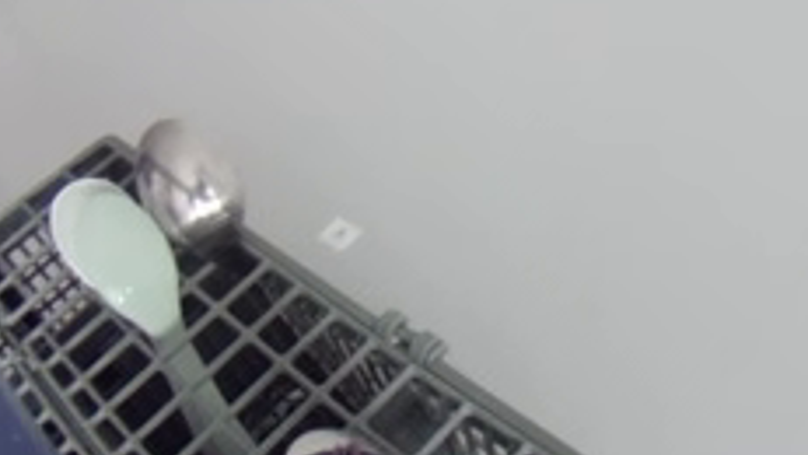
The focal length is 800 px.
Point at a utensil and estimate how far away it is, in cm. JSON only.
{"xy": [187, 176], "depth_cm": 21.0}
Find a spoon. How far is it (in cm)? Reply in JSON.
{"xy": [110, 239], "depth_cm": 20.6}
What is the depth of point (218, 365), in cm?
19.9
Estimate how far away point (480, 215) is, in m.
0.37
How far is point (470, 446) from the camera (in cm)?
16.7
